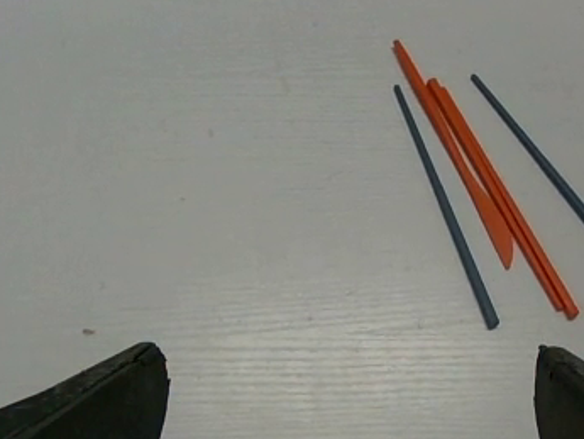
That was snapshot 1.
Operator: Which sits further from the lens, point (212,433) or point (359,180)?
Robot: Point (359,180).
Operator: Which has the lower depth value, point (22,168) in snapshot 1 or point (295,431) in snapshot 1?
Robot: Point (295,431) in snapshot 1.
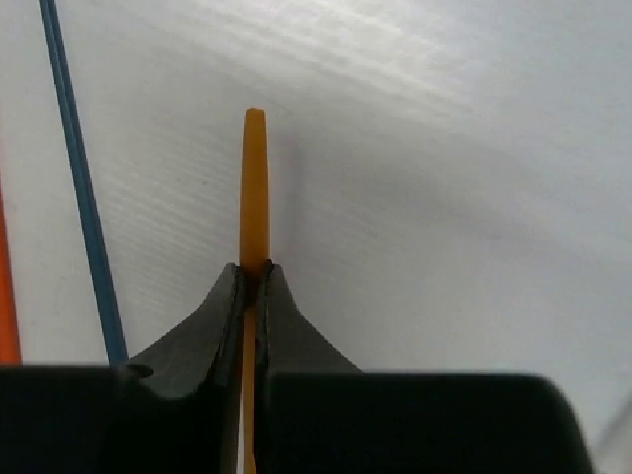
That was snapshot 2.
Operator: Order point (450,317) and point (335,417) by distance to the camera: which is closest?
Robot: Point (335,417).
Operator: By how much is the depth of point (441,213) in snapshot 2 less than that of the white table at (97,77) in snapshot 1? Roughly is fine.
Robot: 29 cm.
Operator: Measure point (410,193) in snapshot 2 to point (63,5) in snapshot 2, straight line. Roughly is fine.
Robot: ~14 cm.
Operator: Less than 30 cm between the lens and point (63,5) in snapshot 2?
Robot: Yes.
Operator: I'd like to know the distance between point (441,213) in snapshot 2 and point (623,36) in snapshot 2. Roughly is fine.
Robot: ~8 cm.
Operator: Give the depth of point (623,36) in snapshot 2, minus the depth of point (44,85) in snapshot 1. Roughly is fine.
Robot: -30 cm.
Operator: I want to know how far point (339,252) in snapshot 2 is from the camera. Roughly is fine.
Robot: ~20 cm.
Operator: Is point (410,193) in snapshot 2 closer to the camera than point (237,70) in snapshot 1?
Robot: Yes.
